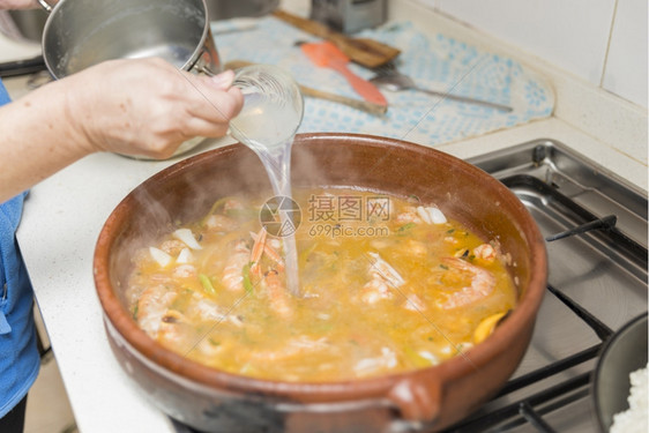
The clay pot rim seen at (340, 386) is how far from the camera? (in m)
About 0.792 meters
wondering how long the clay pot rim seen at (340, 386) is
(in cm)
About 37.0 centimeters
